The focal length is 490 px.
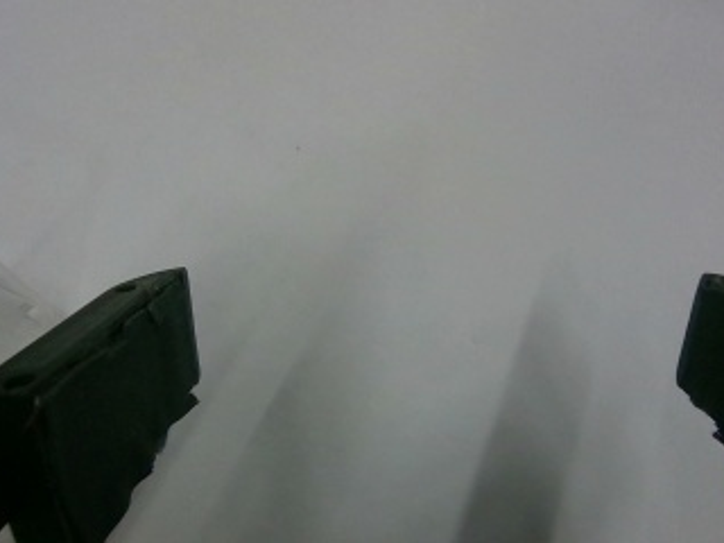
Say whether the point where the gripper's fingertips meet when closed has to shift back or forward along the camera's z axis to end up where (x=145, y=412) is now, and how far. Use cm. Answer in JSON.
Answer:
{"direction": "back", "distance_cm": 3.6}

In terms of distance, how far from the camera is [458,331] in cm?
13.4

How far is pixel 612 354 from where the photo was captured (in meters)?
0.135

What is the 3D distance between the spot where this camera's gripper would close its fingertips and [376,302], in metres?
0.027

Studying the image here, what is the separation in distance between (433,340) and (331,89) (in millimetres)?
97

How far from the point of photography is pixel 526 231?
0.499 ft

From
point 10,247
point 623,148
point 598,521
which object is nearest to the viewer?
point 598,521

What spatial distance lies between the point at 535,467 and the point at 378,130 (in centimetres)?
11.4

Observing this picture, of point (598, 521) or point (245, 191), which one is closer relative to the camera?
point (598, 521)

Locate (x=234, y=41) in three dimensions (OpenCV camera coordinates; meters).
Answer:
(-0.046, -0.084, 0.181)

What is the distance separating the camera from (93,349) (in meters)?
0.067

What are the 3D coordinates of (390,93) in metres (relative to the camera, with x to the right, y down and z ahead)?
(0.010, -0.064, 0.175)

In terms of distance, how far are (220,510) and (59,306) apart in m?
0.066

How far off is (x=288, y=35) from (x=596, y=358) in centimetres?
15.5

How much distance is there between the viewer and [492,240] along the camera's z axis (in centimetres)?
14.9

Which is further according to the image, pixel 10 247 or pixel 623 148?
pixel 623 148

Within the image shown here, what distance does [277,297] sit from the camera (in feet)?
0.442

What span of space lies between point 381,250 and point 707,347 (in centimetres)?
8.6

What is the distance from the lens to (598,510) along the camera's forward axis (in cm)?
11.5

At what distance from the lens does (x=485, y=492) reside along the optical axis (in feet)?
0.378

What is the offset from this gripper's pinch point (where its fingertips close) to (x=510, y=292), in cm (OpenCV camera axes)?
(2.7, -0.1, 2.8)

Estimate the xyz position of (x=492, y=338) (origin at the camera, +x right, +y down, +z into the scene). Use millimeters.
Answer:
(36, 18, 134)

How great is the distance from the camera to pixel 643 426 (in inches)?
4.94

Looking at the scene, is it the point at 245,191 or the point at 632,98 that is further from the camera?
the point at 632,98

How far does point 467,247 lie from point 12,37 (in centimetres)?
16.8

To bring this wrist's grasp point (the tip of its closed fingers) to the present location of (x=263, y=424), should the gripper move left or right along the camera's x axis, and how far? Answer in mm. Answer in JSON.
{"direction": "left", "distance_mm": 40}

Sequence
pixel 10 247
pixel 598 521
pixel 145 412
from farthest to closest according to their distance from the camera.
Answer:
pixel 10 247, pixel 598 521, pixel 145 412
